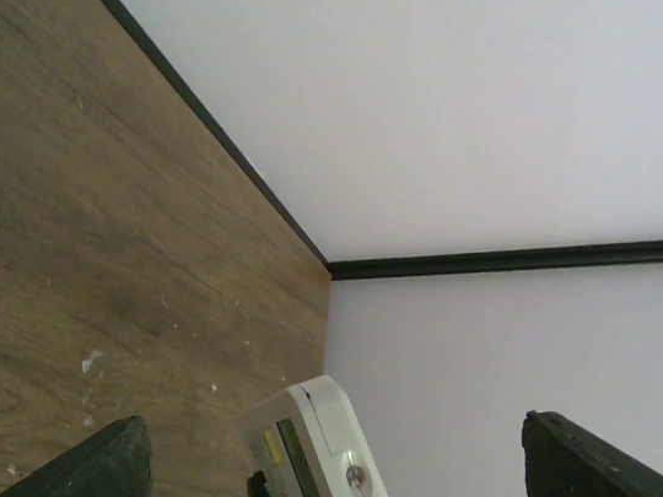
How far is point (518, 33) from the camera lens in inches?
18.21

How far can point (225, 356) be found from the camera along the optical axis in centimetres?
55.0

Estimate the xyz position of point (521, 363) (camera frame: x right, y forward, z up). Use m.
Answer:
(0.314, 0.787, -0.191)

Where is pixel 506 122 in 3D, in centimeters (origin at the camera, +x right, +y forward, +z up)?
(20.6, 56.9, 14.8)

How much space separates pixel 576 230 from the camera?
0.775 metres

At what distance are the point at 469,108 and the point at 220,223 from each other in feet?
1.039

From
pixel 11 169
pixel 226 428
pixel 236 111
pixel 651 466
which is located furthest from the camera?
pixel 651 466

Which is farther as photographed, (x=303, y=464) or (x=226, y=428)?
(x=226, y=428)

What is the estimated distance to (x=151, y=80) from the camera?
469mm

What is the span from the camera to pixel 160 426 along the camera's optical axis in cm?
43.7

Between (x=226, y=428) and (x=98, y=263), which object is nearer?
(x=98, y=263)

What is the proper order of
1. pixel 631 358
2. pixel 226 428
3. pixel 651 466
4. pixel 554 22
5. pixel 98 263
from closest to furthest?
pixel 98 263
pixel 554 22
pixel 226 428
pixel 651 466
pixel 631 358

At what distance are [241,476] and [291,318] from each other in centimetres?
24.2

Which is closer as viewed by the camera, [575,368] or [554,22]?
[554,22]

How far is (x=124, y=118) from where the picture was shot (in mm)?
431

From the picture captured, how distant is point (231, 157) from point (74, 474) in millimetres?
563

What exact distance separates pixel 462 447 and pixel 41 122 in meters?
0.715

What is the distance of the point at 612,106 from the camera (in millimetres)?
531

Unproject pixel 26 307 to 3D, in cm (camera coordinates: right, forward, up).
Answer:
(-20.8, 32.4, -4.0)

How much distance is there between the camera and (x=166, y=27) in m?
0.488

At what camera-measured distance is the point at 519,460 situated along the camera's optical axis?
72.2 cm

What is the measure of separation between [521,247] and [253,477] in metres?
0.748

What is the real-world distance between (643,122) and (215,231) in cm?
50.6
